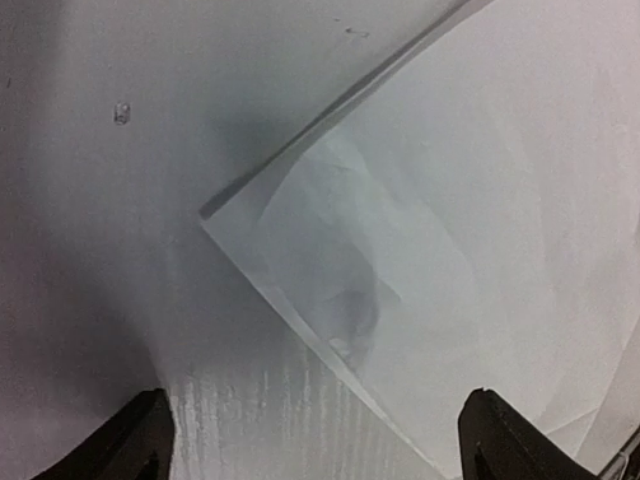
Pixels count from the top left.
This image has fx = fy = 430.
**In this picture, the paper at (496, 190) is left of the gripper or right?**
right

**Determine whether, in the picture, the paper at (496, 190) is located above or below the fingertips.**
above

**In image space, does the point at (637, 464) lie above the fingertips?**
no

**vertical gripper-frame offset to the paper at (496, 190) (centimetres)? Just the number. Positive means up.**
+2.4

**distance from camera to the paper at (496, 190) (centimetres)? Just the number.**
14.9

